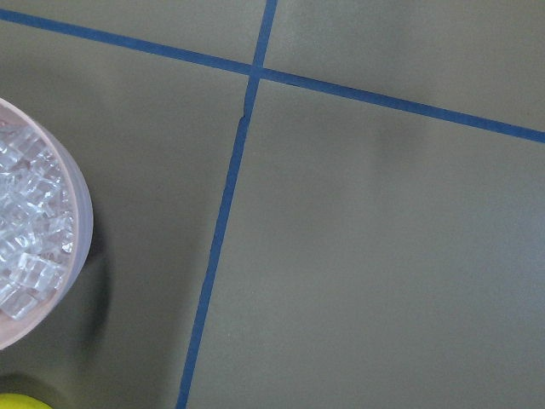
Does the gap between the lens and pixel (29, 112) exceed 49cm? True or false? false
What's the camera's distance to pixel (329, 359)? 38.3cm
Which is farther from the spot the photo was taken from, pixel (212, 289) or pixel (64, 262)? pixel (212, 289)
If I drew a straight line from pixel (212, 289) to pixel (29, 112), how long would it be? 24.1cm
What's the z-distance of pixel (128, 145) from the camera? 37.3cm
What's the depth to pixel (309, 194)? 37.7cm
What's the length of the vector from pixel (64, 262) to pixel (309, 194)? 22.1cm
